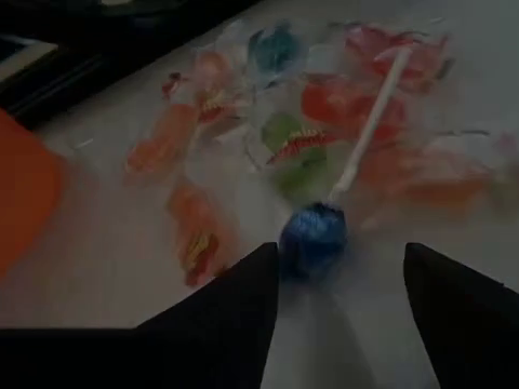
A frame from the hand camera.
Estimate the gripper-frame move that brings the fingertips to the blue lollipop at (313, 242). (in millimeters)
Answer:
Left: 10 mm, up: 1 mm, forward: 6 mm.
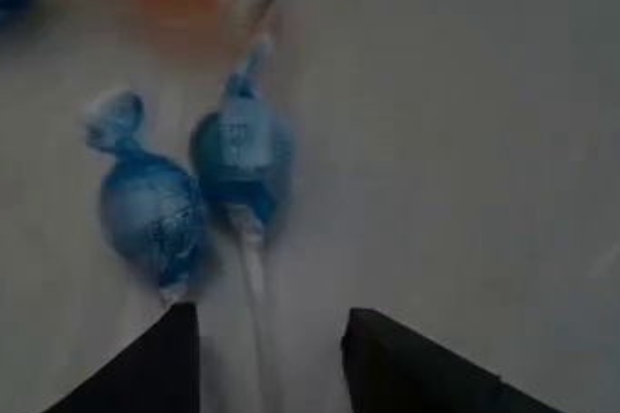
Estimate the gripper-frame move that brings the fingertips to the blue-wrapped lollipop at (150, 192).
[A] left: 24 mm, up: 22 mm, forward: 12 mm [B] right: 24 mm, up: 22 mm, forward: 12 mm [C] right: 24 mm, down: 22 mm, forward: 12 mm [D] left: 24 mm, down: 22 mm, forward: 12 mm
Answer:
[A]
